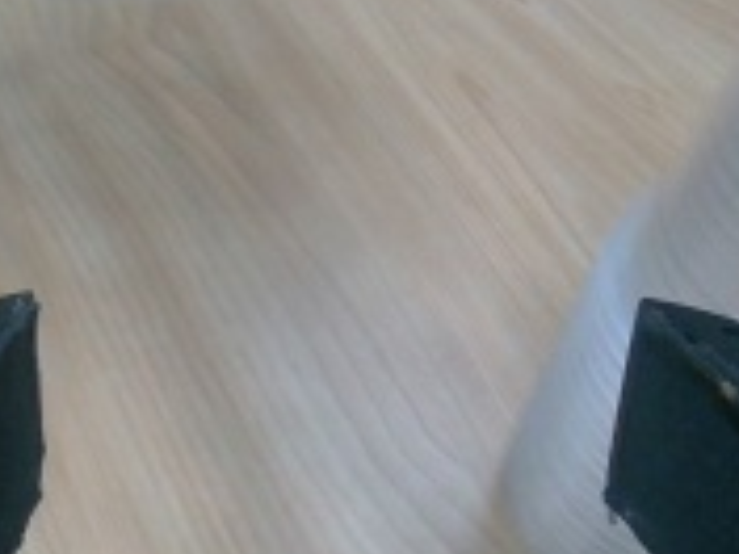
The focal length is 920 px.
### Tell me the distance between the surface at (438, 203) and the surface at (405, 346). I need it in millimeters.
65 millimetres

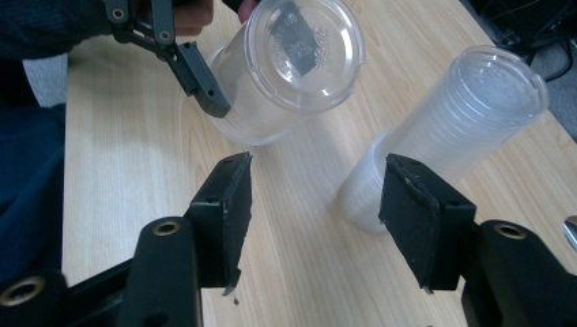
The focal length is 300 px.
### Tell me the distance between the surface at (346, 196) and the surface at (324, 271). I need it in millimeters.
73 millimetres

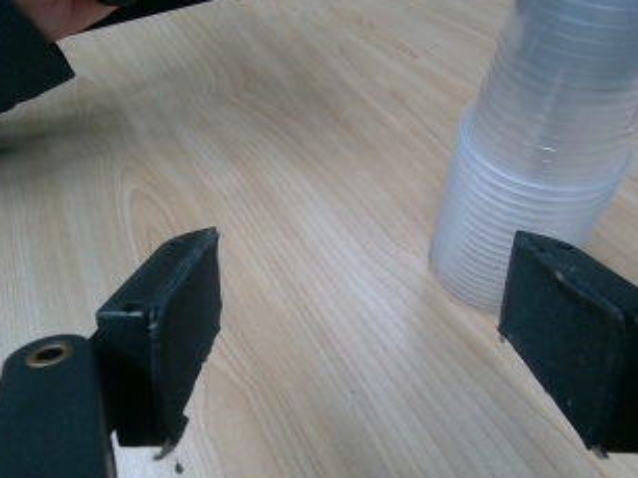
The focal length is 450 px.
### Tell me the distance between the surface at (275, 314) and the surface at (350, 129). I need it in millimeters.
172 millimetres

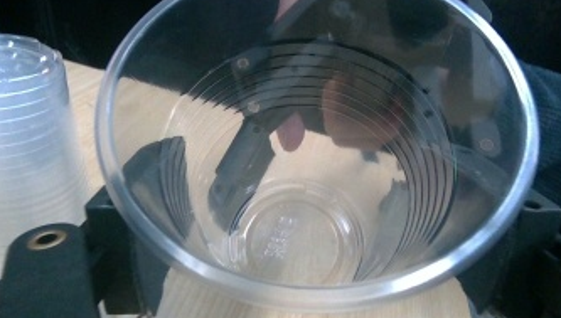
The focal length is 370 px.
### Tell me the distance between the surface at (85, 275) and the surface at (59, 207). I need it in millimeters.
124 millimetres

